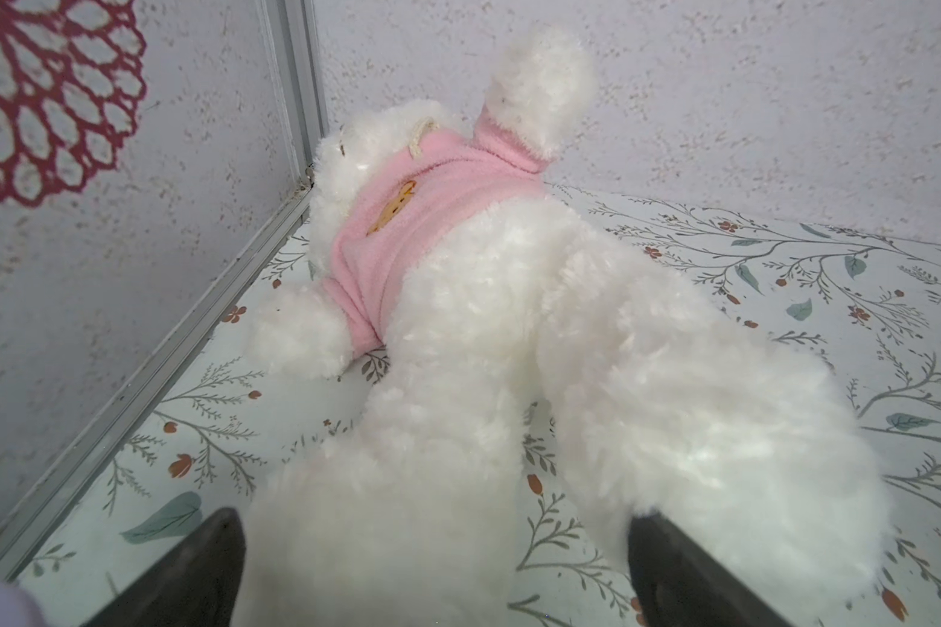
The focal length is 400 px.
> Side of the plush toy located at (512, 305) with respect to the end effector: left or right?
right
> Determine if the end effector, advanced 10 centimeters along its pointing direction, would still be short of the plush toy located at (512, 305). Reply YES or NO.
NO
